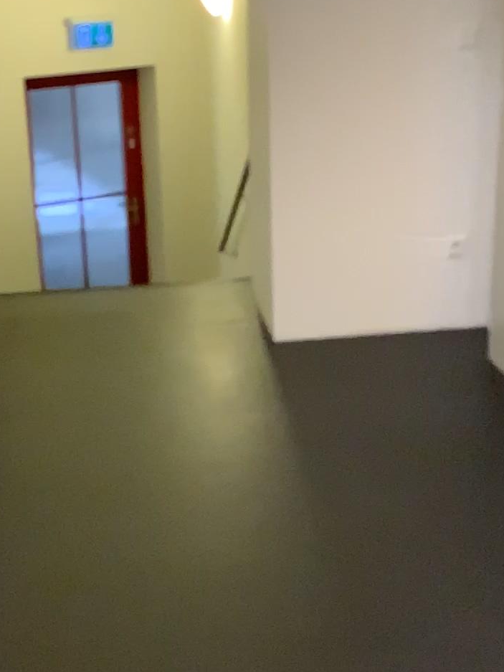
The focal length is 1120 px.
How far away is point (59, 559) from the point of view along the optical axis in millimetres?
2963

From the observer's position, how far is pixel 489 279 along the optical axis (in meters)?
4.36

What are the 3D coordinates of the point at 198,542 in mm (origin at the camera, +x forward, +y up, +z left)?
(3045, -556, 144)

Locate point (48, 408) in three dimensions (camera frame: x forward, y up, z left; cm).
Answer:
(390, -25, 71)

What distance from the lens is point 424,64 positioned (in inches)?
165

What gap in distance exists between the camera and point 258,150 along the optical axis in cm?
428

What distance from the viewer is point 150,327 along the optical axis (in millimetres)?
4731

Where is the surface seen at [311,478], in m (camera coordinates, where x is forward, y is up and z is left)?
(3.39, -0.42, -0.18)

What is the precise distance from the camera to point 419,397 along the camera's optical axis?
3.94m

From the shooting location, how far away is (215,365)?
4.28 meters

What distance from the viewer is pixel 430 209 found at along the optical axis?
4.41 m

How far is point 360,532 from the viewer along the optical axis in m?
3.09
